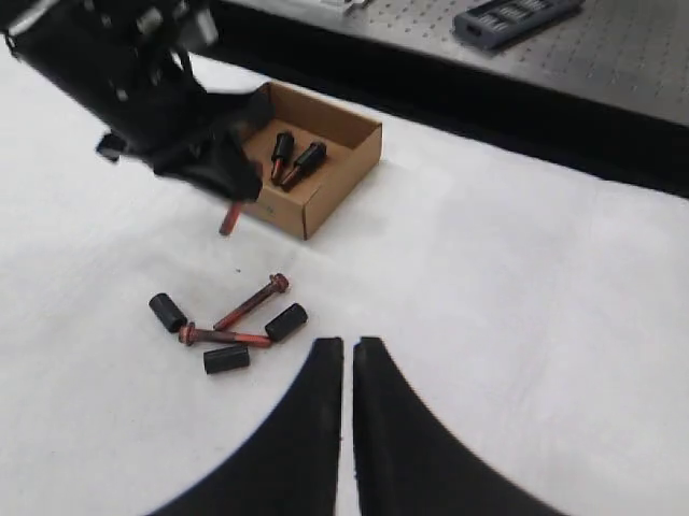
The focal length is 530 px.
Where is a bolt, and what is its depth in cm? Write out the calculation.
Location: (278, 284)
Endpoints: (214, 325), (285, 278)
Size in the image = sqrt((285 - 214)^2 + (325 - 278)^2) = 85 px
Actual size ≈ 7.0 cm
Depth = focal length * actual size / size in the image = 530 * 7.0 / 85 = 43.6 cm
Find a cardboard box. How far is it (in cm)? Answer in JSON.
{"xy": [352, 137], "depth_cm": 57.7}
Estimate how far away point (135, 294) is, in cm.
46.2
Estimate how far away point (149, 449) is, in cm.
37.8
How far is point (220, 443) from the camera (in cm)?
38.1
